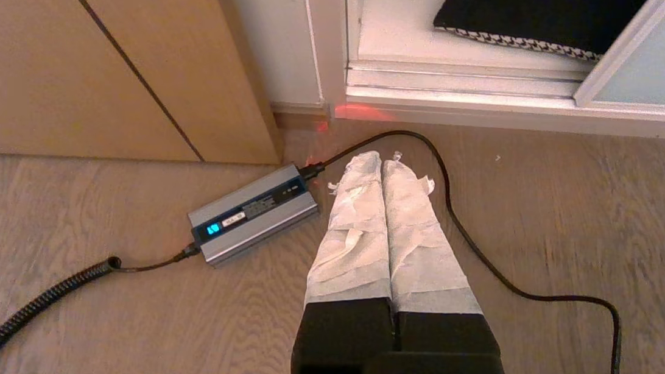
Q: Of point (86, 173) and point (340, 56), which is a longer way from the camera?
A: Point (86, 173)
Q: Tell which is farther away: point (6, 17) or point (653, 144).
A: Point (653, 144)
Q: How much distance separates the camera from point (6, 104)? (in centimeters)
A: ~67.6cm
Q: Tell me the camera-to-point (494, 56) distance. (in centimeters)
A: ~83.3cm
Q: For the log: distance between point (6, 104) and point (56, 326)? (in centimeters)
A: ~40.8cm
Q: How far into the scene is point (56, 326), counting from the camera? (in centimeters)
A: ~74.0cm
